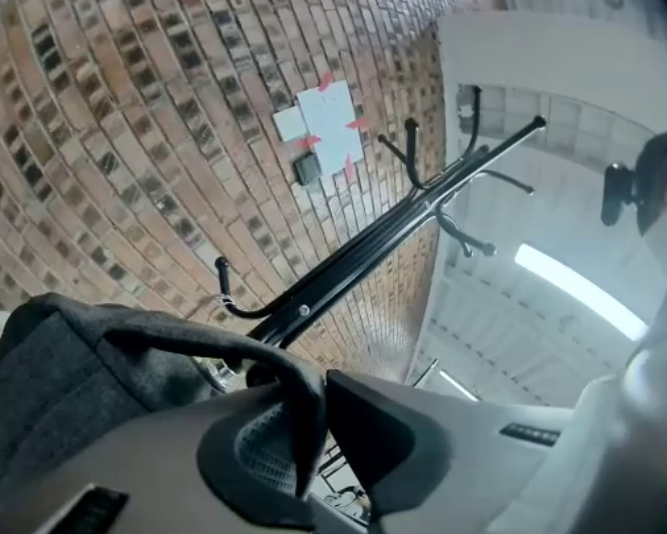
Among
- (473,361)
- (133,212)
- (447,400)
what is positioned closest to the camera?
(447,400)

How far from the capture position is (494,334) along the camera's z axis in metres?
2.184

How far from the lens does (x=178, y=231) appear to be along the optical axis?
1.493 feet

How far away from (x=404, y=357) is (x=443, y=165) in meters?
3.006

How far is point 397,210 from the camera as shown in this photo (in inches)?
11.74

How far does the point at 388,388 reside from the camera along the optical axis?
0.080 metres

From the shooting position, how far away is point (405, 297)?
1718mm

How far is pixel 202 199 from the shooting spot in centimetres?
46.5

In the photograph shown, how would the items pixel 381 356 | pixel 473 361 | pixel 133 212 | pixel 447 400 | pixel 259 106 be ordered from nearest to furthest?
1. pixel 447 400
2. pixel 133 212
3. pixel 259 106
4. pixel 381 356
5. pixel 473 361

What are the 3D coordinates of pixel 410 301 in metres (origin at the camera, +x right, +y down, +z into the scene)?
(0.756, 0.329, 1.873)

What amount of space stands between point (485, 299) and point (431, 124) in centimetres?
189.4

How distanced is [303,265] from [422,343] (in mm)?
3720

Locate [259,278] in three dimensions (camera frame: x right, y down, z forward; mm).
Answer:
(-276, 43, 702)

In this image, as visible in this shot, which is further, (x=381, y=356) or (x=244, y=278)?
(x=381, y=356)

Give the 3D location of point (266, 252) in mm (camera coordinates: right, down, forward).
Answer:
(-234, -53, 675)

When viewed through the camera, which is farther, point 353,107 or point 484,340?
point 484,340

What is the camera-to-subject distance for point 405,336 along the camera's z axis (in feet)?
7.915

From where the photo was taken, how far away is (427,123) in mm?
904

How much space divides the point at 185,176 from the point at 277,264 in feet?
1.398

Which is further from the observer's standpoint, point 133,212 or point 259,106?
point 259,106

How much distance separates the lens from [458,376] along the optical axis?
3.377 metres

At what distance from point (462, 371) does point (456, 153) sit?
373.7cm

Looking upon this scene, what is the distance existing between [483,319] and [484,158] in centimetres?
264.5
